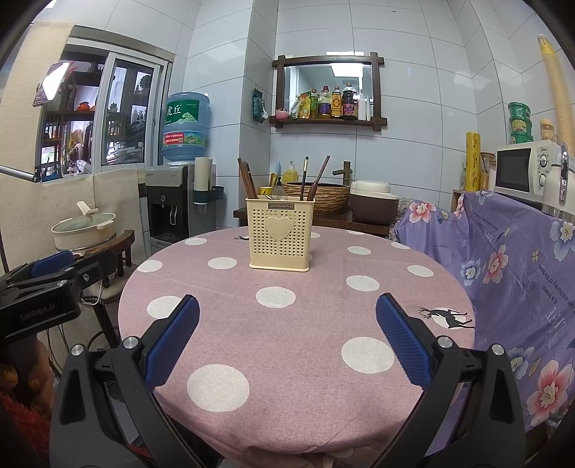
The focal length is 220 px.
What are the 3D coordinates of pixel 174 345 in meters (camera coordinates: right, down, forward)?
(-0.047, 0.047, 0.075)

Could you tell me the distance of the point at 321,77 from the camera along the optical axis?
1251 millimetres

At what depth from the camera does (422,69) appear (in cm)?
98.3

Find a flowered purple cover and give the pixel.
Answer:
(503, 259)

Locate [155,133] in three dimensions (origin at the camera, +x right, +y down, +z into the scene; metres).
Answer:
(-0.823, -0.618, 1.096)

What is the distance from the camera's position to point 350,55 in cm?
109.0

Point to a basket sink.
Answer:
[320, 196]

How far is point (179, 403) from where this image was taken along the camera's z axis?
15.6 centimetres

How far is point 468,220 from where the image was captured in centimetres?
87.3

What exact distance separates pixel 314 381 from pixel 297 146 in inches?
56.78

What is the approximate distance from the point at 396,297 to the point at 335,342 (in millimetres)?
180

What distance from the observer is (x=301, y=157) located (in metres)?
1.444

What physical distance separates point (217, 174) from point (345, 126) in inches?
34.22

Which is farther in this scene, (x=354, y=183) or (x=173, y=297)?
(x=354, y=183)

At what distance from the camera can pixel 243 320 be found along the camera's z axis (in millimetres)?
312

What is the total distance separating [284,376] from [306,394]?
0.035 metres

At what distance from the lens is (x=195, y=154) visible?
1.091m

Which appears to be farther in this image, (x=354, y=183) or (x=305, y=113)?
(x=305, y=113)
